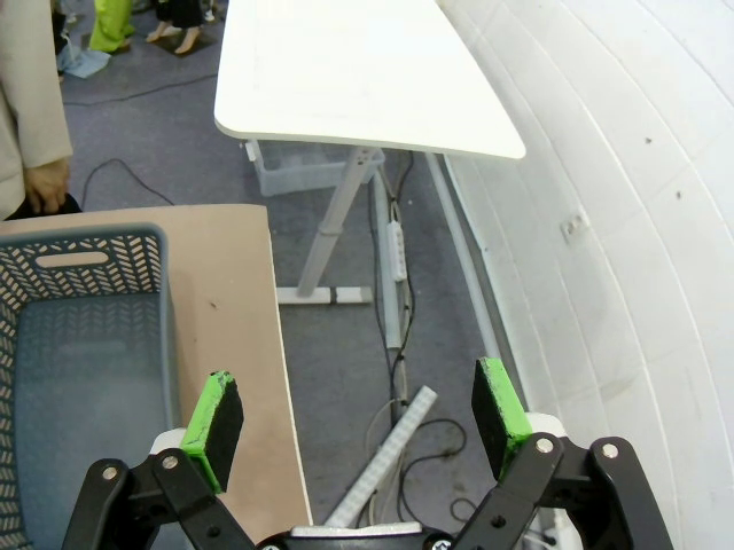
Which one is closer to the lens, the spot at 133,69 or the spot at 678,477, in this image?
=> spot at 678,477
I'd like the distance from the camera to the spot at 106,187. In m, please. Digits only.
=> 1.42
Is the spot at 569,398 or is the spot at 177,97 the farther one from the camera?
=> spot at 177,97
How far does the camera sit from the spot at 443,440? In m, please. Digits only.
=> 1.40
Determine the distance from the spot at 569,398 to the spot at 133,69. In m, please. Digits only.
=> 2.46
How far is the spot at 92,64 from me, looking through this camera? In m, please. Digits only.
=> 1.64
